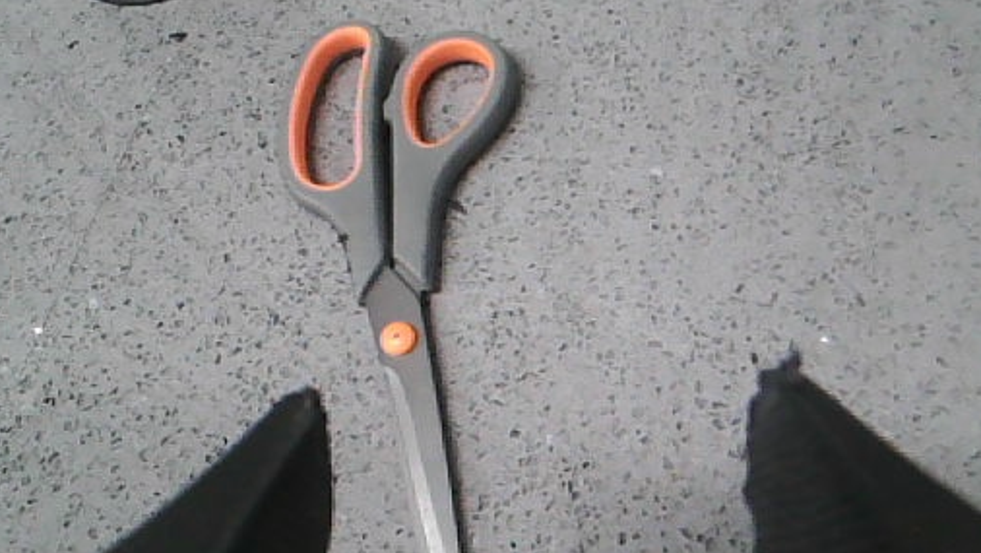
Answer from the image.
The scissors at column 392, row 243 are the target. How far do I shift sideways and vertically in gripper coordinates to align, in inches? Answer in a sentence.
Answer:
To line the gripper up with the scissors at column 392, row 243 in its own frame, it should move 1.7 inches to the left and 1.7 inches down.
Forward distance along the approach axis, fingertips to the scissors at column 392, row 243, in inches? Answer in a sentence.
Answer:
Along the tool axis, the scissors at column 392, row 243 sit beyond the tool tip by 6.5 inches.
